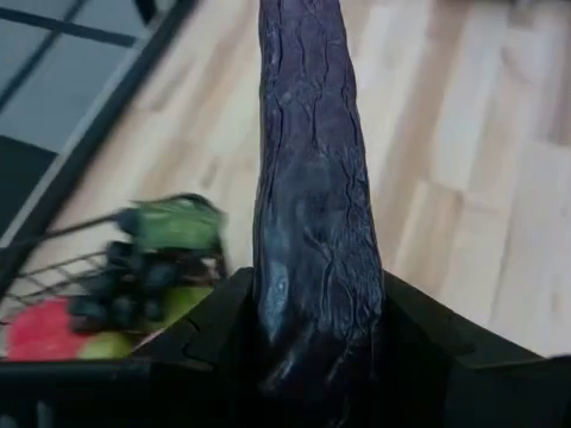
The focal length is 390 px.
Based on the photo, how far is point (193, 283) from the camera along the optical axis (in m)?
0.27

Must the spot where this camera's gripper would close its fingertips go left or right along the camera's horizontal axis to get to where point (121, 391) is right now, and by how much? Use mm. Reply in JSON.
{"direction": "left", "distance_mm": 21}

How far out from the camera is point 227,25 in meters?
0.53

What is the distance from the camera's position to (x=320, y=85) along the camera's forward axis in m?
0.10

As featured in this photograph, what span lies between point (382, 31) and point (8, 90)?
75.33 inches

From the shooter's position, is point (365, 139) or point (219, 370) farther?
point (365, 139)

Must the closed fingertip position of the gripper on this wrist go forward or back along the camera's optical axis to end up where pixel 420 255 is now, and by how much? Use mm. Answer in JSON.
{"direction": "forward", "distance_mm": 257}

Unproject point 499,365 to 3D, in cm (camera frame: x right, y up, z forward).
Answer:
(2.8, -2.0, 5.2)

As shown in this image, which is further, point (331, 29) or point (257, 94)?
point (257, 94)

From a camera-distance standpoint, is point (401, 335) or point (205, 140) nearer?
point (401, 335)

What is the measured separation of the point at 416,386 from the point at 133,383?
55mm

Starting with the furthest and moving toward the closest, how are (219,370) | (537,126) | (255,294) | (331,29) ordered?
(537,126) > (331,29) > (255,294) > (219,370)

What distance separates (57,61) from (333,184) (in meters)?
2.15

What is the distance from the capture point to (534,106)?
0.42 metres

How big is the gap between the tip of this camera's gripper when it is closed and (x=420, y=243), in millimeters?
289

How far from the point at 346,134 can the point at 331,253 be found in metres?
0.03

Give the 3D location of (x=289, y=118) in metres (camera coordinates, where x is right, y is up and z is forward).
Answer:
(0.001, 0.023, 0.094)

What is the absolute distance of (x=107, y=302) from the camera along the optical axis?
261 mm

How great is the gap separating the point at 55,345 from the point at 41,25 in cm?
222.9

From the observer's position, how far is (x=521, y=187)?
0.38m

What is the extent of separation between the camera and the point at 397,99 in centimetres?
44.4

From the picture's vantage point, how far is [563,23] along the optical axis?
46.6cm

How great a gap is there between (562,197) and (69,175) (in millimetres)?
518

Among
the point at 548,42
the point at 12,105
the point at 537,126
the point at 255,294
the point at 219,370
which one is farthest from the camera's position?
the point at 12,105

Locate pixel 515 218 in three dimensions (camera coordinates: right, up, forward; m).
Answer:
(0.217, -0.004, 0.372)

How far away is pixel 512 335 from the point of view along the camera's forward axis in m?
0.33

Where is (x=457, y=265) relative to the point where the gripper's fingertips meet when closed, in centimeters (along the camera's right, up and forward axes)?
(15.2, -2.7, 24.9)
